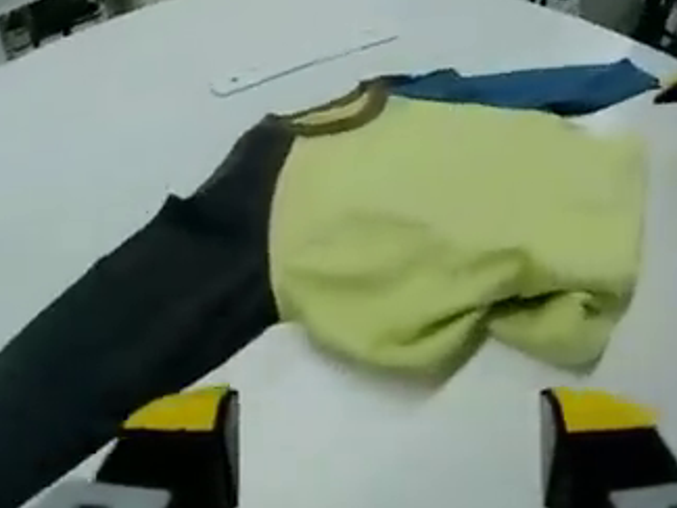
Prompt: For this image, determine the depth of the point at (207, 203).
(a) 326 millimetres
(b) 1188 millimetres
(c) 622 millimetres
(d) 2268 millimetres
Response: a

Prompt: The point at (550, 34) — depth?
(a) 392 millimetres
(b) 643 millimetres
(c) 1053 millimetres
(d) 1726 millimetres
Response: b

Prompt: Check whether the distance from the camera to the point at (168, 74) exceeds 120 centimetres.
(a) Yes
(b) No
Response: b

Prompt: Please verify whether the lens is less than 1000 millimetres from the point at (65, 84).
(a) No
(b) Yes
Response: b

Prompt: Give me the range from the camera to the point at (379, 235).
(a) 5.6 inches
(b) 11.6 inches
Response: b

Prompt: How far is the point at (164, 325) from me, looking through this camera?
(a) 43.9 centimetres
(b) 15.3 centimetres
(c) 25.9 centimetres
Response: c

